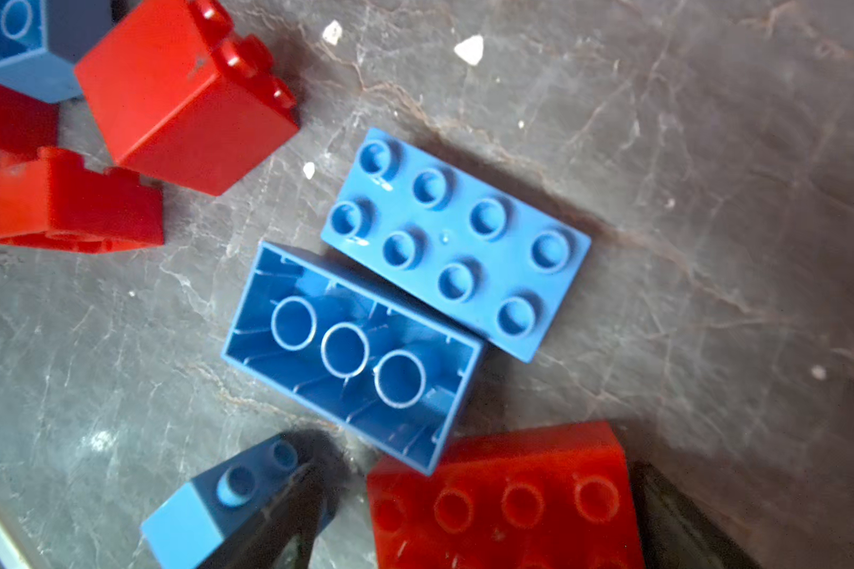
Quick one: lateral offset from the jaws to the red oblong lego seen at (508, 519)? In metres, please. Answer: For the red oblong lego seen at (508, 519): 0.010 m right.
